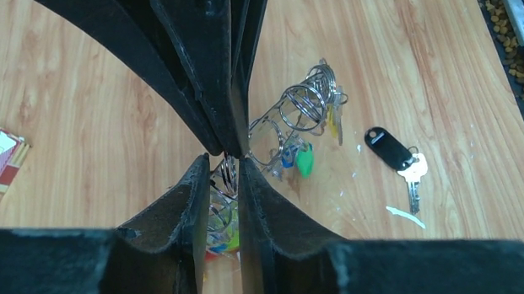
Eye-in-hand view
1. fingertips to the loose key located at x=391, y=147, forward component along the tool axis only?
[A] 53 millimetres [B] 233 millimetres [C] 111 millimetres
[C]
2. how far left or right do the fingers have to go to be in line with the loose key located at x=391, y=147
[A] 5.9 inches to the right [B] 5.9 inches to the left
[A]
